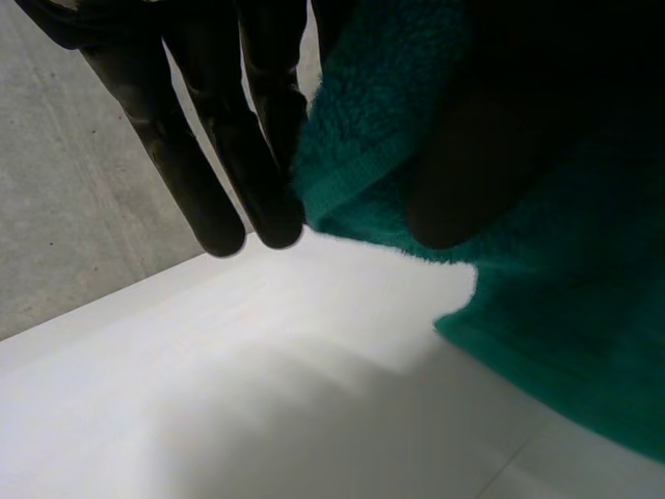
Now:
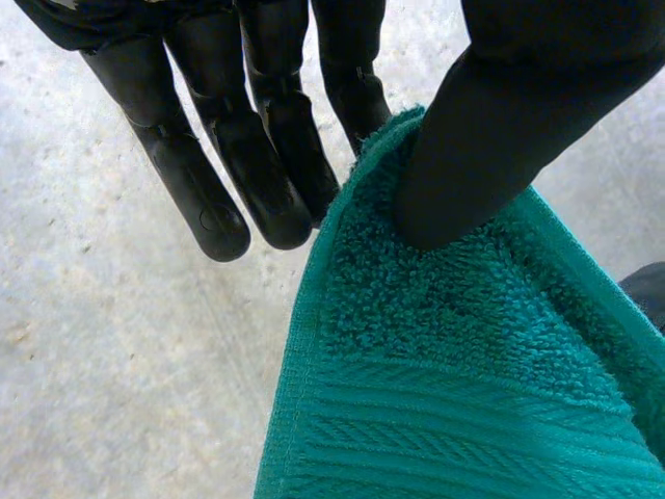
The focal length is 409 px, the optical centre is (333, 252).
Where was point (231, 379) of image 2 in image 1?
[48, 128]
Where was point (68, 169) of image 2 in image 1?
out of view
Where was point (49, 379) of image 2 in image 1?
out of view
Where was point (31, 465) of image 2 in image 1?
out of view
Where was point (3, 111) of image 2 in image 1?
out of view
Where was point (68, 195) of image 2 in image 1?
out of view
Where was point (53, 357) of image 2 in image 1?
out of view
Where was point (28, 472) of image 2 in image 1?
out of view
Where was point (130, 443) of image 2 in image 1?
out of view
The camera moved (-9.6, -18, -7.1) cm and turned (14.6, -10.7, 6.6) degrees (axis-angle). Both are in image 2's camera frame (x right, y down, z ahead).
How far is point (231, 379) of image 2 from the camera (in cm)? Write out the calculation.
Match in image 1: (48, 128)
Lens distortion: small
Corrected for the turn = (48, 128) rotated by (-14.6, 10.7, -6.6) degrees = (151, 267)
Disparity in y = 267 - 379 = -112 px
Pixels from centre = 267 - 252 = 15 px
Depth = (focal length * move down - pixels from centre * move ahead) / disparity = (409 * (-18) - 15 * (-7.1)) / (-112) = (-7362 - (-106.5)) / (-112) = -7255.5 / (-112) = 64.8 cm
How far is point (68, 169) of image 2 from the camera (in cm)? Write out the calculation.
Match in image 1: out of view, so can't triangulate
Depth by eye ≈ 60.7 cm
